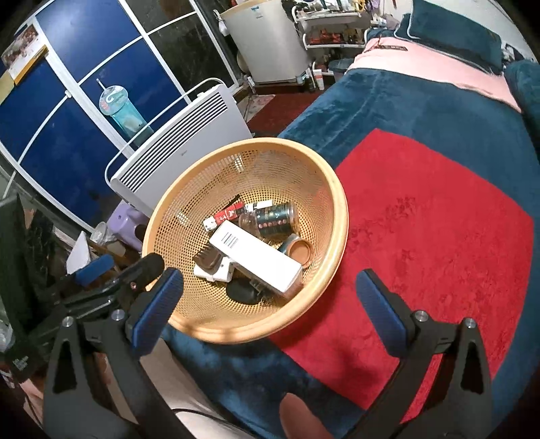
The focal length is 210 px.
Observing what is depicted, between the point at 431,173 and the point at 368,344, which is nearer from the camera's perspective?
the point at 368,344

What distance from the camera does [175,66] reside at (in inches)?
49.39

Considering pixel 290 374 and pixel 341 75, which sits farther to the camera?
pixel 341 75

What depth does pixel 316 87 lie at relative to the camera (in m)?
1.452

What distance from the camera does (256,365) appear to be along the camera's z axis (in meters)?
0.220

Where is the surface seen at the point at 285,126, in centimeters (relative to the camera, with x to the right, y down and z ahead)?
(12.9, -59.9, 130.5)

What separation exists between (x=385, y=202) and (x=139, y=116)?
5.203ft

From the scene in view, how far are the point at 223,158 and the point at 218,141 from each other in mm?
808

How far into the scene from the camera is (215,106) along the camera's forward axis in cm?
91.4

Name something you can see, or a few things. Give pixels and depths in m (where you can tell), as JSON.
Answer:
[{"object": "brown comb", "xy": [207, 258], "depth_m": 0.283}, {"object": "white box", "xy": [256, 258], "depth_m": 0.205}, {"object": "dark patterned jar", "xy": [275, 219], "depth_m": 0.281}, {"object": "round tan mesh basket", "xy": [189, 304]}]

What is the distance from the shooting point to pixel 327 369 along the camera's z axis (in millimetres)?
190

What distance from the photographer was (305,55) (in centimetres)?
134.9

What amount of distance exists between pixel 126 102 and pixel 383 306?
1.654 m

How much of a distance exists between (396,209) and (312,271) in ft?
0.556

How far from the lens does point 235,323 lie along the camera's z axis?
20.7 cm

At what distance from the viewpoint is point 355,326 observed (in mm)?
213

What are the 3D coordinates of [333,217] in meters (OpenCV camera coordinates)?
(0.067, 0.002, 0.201)

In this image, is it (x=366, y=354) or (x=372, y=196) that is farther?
(x=372, y=196)
